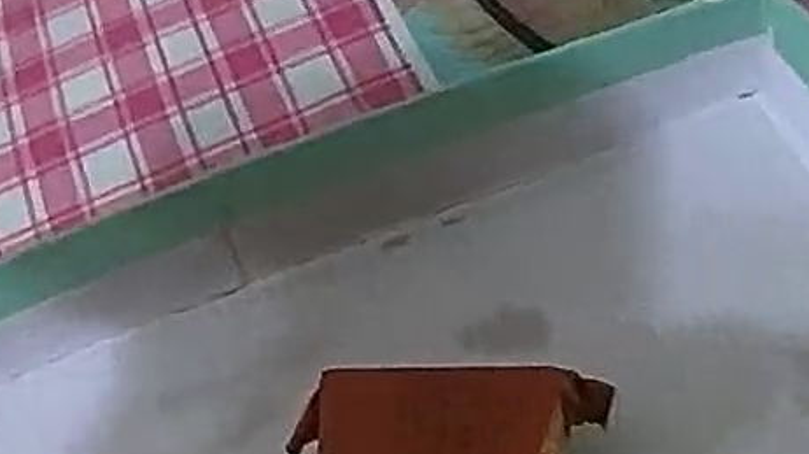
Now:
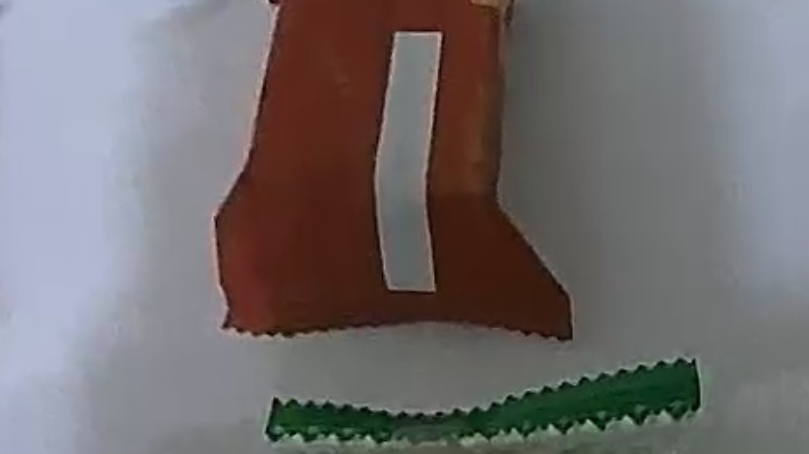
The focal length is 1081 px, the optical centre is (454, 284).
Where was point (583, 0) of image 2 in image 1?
[637, 424]
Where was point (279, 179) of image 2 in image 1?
out of view
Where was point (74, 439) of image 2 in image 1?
out of view
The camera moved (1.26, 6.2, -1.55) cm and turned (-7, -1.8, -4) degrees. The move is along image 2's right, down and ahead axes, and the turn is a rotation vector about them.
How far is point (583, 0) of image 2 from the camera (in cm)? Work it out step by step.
In image 1: (637, 424)
Lens distortion: too large to triangulate
Estimated depth ≈ 21.3 cm
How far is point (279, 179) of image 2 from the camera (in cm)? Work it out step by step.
In image 1: out of view, so can't triangulate
Estimated depth ≈ 17.2 cm
